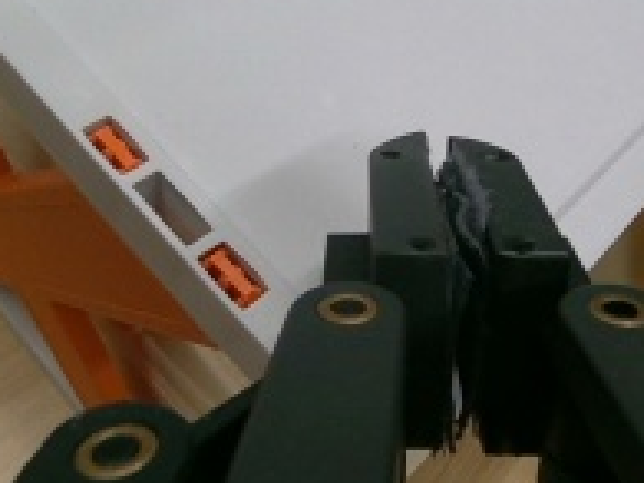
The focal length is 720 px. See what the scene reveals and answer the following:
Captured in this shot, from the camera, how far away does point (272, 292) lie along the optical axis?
0.332 ft

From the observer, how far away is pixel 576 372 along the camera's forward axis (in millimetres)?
66

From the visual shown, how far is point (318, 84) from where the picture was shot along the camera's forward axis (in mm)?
123

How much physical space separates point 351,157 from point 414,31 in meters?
0.04

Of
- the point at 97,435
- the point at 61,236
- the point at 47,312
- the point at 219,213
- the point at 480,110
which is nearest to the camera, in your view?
the point at 97,435

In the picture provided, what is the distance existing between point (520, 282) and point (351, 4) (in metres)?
0.08

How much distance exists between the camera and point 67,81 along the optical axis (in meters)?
0.11

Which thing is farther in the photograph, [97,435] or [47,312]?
[47,312]

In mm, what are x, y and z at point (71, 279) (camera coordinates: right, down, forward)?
(-56, 8, 165)

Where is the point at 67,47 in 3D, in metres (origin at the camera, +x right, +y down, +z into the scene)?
(-0.040, -0.031, 0.114)

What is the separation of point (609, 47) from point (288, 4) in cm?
6.8

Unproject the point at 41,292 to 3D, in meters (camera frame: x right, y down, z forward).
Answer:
(-0.071, 0.013, 0.189)

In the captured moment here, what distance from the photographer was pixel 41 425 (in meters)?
0.25

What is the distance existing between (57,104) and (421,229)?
0.06 metres

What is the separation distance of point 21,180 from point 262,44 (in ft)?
0.22

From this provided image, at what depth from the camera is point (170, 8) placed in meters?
0.12

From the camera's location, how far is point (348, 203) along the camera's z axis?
11.1 cm

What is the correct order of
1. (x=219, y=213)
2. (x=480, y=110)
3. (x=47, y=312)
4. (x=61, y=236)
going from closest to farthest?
(x=219, y=213) → (x=480, y=110) → (x=61, y=236) → (x=47, y=312)

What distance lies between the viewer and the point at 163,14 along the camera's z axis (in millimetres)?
123

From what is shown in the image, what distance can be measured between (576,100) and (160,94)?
0.08 metres

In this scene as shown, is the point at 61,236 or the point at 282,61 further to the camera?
the point at 61,236

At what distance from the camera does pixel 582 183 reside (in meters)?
0.12

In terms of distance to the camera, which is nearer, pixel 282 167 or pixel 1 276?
pixel 282 167
